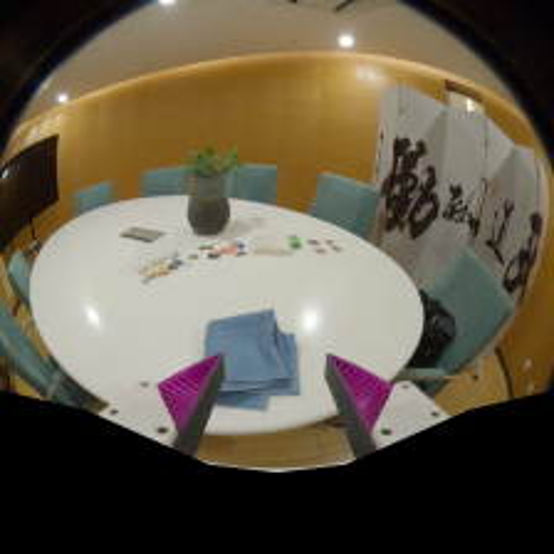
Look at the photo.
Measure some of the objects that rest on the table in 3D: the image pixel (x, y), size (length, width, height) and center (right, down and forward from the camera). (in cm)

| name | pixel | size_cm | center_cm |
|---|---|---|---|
| blue folded cloth | [260, 362] | [20.0, 19.3, 5.9] | [-5.5, 17.0, 42.1] |

